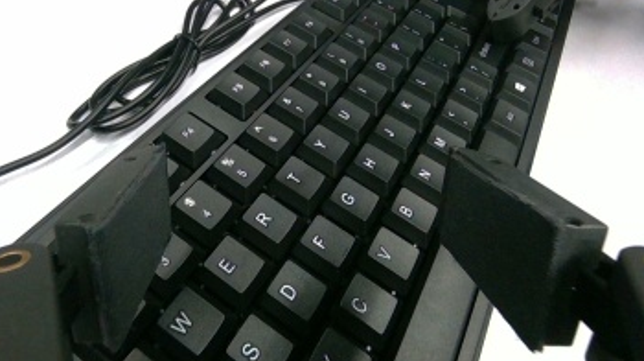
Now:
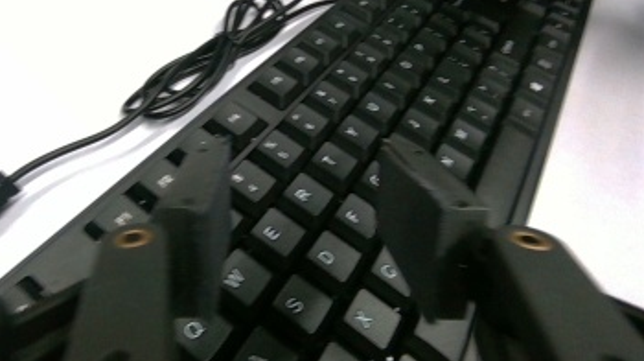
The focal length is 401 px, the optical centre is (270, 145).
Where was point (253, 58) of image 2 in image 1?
[214, 62]
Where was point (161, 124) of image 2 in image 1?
[111, 139]
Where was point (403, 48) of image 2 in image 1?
[378, 48]
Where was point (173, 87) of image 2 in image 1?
[126, 96]
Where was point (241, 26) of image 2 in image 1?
[204, 26]
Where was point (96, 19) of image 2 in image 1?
[44, 21]
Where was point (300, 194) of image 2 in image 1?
[261, 218]
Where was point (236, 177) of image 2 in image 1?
[189, 201]
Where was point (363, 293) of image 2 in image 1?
[329, 333]
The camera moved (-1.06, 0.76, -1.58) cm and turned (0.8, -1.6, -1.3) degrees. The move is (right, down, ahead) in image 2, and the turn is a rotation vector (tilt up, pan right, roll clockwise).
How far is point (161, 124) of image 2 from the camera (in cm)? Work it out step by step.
Same point in image 1: (111, 139)
Lens distortion: small
Corrected for the turn = (111, 139) rotated by (-0.8, 1.6, 1.3) degrees = (124, 141)
Shift in x = 124 − 161 = -37 px
Pixels from centre = 124 − 270 = -146 px
Depth = (focal length × move right − pixels from centre × move ahead) / shift = (401 × (-1.06) − (-146) × (-1.58)) / (-37) = (-425.06 − 230.68) / (-37) = -655.74 / (-37) = 17.7 cm
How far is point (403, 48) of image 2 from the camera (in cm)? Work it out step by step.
Same point in image 1: (378, 48)
Lens distortion: small
Corrected for the turn = (378, 48) rotated by (-0.8, 1.6, 1.3) degrees = (392, 56)
Shift in x = 392 − 403 = -11 px
Pixels from centre = 392 − 270 = 122 px
Depth = (focal length × move right − pixels from centre × move ahead) / shift = (401 × (-1.06) − 122 × (-1.58)) / (-11) = (-425.06 − (-192.76)) / (-11) = -232.3 / (-11) = 21.1 cm
